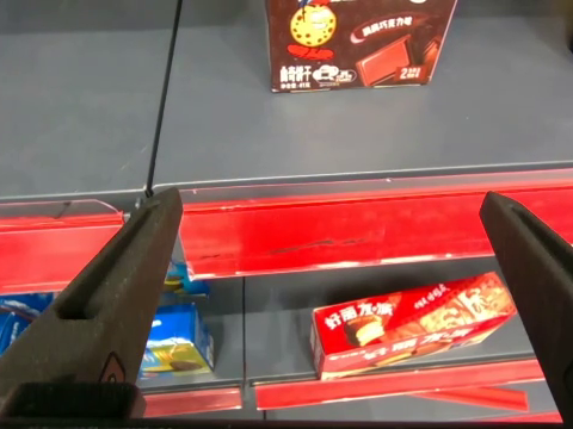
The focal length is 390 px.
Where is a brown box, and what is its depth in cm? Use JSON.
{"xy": [349, 43], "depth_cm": 19.3}
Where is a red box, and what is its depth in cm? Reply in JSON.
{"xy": [373, 331], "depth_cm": 44.1}
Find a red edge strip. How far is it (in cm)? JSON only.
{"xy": [279, 395], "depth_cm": 50.6}
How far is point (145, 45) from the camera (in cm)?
23.3
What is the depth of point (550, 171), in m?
0.188
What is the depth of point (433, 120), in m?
0.202
